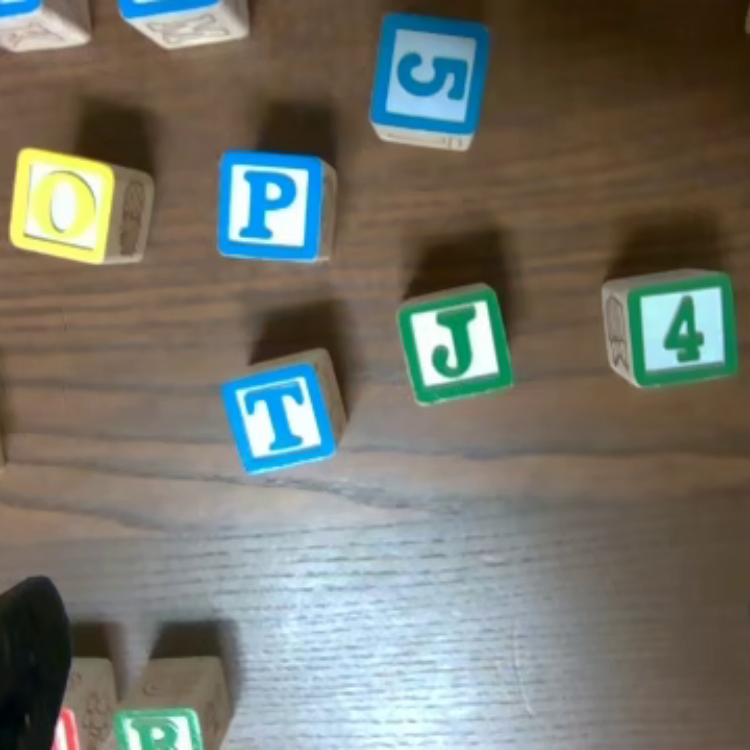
If the image were mistakenly rotated 180 degrees, which side of centre would the yellow block at pixel <65, 184> land on, right or left?

right

Suppose the picture is shown in a mirror. Does the yellow block at pixel <65, 184> then appear on the left?

no

